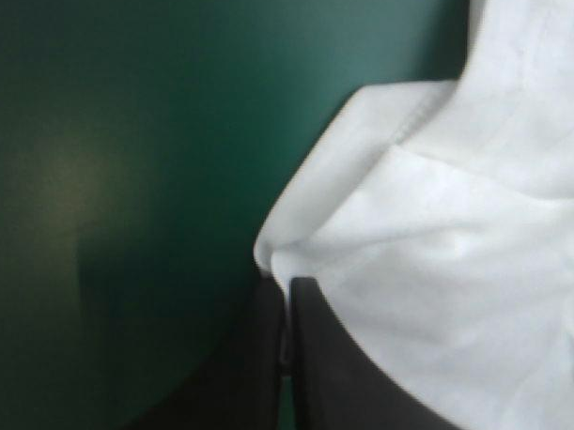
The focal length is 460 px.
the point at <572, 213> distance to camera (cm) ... 11.9
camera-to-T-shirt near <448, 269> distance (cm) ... 11.9
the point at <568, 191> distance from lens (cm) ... 11.9
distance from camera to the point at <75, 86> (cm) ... 11.2
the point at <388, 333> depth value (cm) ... 12.5
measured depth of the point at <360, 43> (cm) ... 11.3
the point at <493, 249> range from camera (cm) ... 11.9
